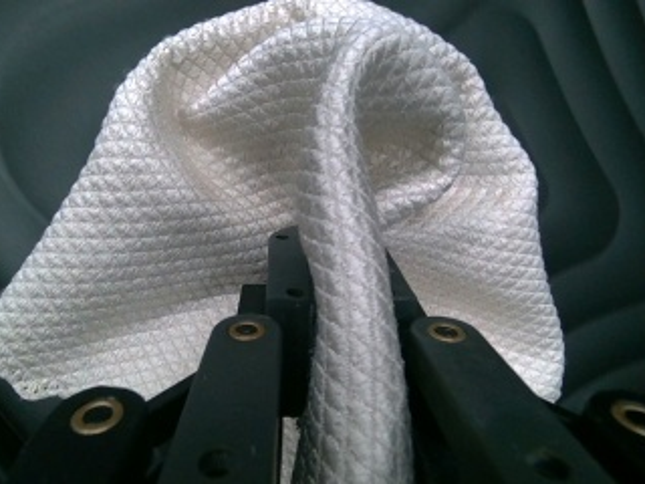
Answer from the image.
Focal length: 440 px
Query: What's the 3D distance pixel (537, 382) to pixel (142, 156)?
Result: 166 millimeters
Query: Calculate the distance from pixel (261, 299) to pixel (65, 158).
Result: 180 millimeters
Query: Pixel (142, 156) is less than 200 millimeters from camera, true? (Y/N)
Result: Y
